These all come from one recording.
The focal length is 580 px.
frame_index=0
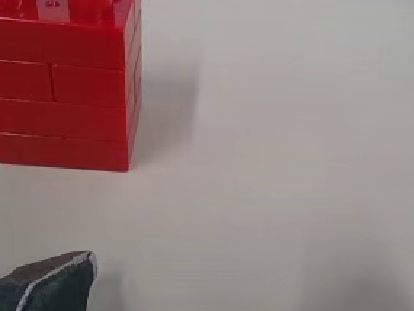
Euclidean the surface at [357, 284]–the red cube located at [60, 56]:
7.6 centimetres
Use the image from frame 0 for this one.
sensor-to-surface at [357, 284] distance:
11.4 centimetres
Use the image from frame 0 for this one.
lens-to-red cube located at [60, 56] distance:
12.1 centimetres
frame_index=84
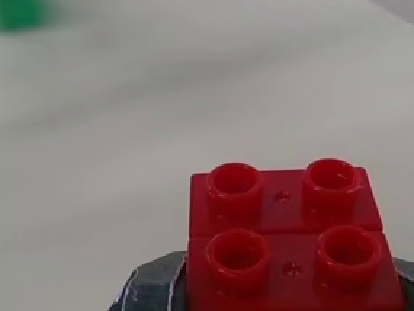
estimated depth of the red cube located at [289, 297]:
7.7 centimetres
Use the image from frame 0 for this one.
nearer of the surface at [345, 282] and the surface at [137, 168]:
the surface at [345, 282]
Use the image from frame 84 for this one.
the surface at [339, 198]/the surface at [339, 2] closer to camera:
the surface at [339, 198]
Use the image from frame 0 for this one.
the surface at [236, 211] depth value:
12.8 centimetres
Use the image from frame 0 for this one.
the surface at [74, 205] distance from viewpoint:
12.5 centimetres
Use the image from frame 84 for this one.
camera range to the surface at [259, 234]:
8.7 centimetres
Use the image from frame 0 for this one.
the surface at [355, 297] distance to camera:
11.2 centimetres
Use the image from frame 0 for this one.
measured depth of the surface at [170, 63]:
17.0 centimetres
